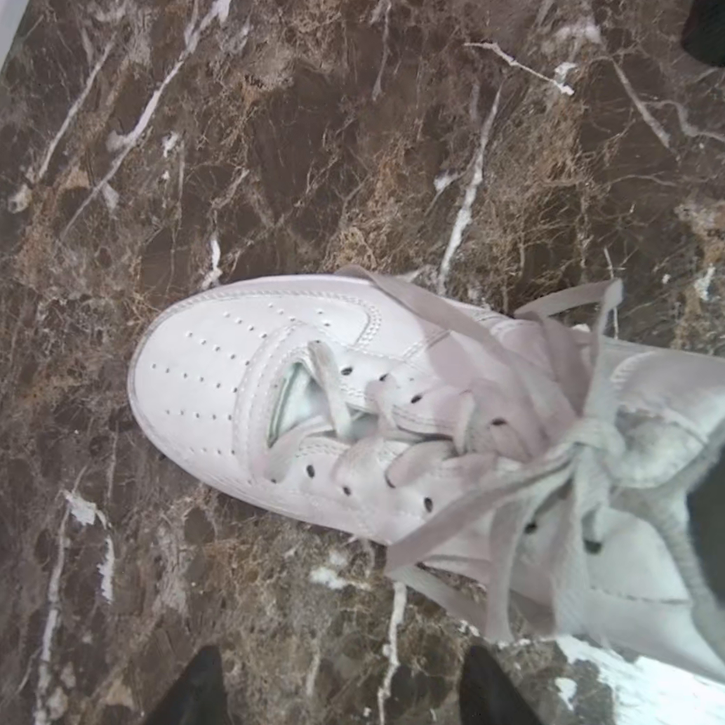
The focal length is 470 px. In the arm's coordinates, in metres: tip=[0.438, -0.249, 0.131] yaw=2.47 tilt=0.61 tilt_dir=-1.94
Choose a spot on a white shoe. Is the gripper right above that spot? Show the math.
White shoe: pixel (599, 493)
Spot straight below the gripper: (390, 557)
Offset right in the image ≈ 0.054 m
Offset up in the image ≈ 0.033 m
Image right, in the arm's axes = (cos(yaw), sin(yaw)) = (cos(2.47), sin(2.47)) = (-0.783, 0.622)
Image up, in the arm's axes = (-sin(yaw), cos(yaw)) = (-0.622, -0.783)
Move = offset right × image right + offset up × image up = 0.054 × (-0.783, 0.622) + 0.033 × (-0.622, -0.783) = (-0.063, 0.008) m
New position = tip + move = (0.438, -0.249) + (-0.063, 0.008) = (0.375, -0.241) m
Length of the move = √((-0.063)² + 0.008²) = 0.064 m
Lined up (within 0.02 m)? 0.064 ≥ 0.02, so no
